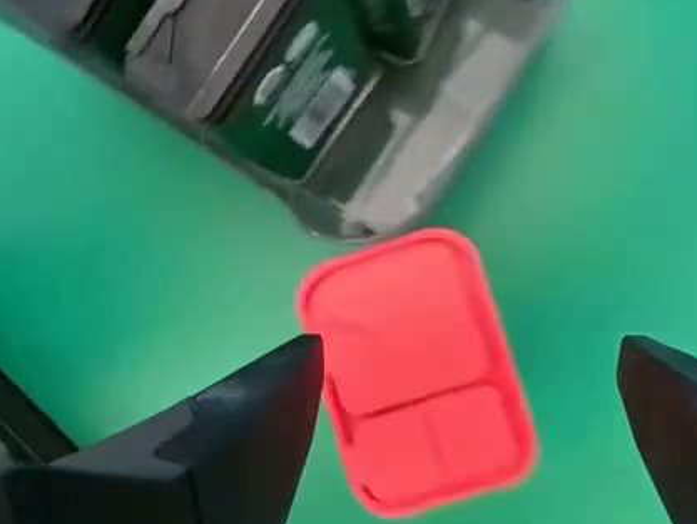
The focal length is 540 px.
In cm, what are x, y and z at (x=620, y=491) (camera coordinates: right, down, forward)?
(10.8, 9.1, 20.3)

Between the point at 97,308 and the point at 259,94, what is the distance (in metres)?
0.140

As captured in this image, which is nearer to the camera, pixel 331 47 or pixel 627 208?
pixel 331 47

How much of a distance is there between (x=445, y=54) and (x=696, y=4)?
102 mm

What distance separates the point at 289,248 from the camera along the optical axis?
230 mm

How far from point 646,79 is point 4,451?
293 mm

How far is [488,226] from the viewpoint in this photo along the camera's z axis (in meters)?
0.215

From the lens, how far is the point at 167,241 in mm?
241

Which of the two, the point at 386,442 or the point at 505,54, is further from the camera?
the point at 505,54

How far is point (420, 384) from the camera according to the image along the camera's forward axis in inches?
5.43

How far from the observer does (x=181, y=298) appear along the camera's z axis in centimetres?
23.9

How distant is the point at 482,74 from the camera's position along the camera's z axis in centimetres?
21.5

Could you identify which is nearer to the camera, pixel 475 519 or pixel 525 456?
pixel 525 456

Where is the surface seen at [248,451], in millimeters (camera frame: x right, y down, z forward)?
(-14, 26, 77)

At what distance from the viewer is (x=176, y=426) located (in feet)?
0.231

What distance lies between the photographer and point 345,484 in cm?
22.4

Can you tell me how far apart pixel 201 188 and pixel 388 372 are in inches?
5.41

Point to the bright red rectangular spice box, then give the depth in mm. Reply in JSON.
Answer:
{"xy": [417, 372], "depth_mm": 138}
